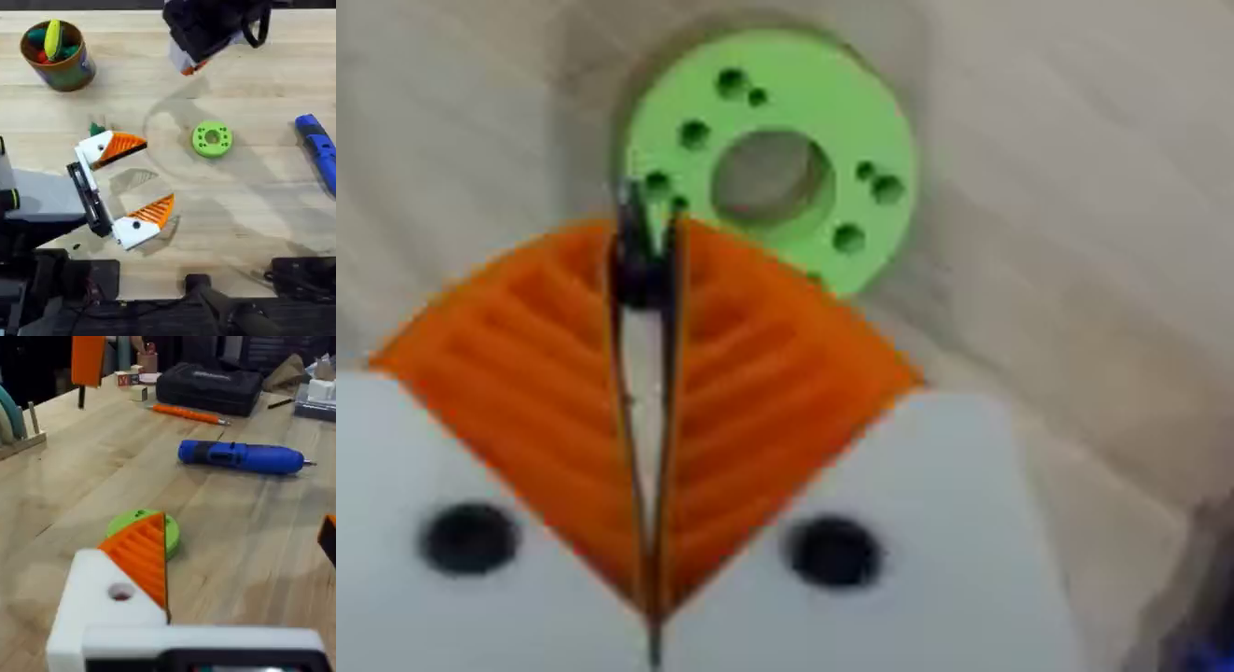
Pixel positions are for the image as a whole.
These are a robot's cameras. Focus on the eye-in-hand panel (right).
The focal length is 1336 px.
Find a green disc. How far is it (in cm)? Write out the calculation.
Location: (768, 162)
Edge pixels: (641, 96), (914, 197)
Apparent size = sqrt((914 - 641)^2 + (197 - 96)^2) = 291 px
Actual size ≈ 8.8 cm
Distance from the camera = focal length * actual size / apparent size = 1336 * 8.8 / 291 = 40.4 cm
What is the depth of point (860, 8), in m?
0.402
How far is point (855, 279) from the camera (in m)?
0.408
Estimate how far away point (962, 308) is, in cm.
43.5
